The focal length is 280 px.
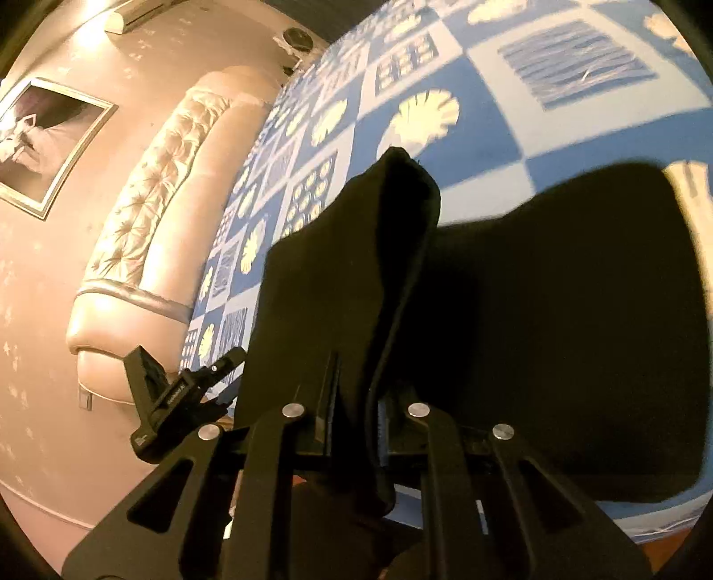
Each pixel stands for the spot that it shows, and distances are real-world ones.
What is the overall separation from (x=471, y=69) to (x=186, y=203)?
1.21 metres

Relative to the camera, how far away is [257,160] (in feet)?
3.31

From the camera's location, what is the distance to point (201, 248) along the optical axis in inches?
40.75

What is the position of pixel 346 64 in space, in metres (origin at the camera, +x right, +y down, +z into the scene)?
(-0.033, -0.711, 0.657)

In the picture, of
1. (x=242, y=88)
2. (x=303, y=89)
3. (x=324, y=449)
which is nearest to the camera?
(x=324, y=449)

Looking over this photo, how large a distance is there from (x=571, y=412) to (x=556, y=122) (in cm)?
21.1

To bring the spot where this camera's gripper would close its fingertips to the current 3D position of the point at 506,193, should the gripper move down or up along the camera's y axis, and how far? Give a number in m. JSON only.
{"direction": "up", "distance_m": 0.108}

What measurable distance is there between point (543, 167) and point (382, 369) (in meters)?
0.19

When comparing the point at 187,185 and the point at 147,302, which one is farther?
the point at 187,185

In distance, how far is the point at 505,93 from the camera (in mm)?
193

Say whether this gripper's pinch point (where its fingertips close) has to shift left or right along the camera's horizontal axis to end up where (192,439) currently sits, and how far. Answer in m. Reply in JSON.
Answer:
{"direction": "left", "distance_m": 0.047}

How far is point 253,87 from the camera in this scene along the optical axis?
1.29m

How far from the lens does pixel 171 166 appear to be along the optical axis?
3.380 ft

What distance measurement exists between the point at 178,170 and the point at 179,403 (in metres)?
1.29

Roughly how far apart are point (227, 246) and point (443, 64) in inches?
31.91

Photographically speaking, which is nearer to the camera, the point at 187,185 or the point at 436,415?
the point at 436,415

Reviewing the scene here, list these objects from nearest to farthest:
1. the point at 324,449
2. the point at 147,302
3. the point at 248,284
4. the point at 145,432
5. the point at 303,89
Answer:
the point at 324,449 → the point at 145,432 → the point at 248,284 → the point at 147,302 → the point at 303,89

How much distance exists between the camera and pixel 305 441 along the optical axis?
0.07 meters

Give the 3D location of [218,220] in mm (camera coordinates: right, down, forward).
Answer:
(-621, -310, 1097)

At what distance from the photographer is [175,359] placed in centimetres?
88.6

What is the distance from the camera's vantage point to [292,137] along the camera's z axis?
2.395 feet

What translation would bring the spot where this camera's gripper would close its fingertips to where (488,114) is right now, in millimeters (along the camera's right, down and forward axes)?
(128, -207, 76)

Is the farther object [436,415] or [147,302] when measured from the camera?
[147,302]

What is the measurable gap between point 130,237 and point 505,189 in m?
1.31

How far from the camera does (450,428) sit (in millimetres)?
64

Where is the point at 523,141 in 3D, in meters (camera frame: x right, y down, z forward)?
(0.138, -0.122, 0.172)

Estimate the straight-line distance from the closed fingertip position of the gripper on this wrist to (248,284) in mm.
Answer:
485
